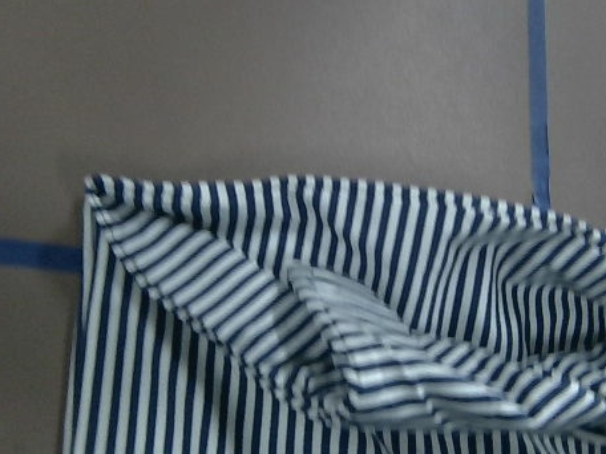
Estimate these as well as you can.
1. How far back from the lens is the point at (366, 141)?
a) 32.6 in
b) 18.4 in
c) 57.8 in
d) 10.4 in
d
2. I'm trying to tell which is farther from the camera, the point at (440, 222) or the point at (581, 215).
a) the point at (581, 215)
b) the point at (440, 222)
a
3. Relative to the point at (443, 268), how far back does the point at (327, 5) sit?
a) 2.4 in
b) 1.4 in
b
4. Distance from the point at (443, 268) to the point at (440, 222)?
0.7 in
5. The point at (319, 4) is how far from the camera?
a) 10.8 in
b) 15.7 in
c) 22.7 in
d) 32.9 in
a
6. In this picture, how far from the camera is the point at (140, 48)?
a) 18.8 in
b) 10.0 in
b
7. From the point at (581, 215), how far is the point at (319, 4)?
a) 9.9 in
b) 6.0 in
b
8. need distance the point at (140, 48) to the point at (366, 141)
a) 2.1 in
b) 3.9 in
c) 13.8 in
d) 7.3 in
b
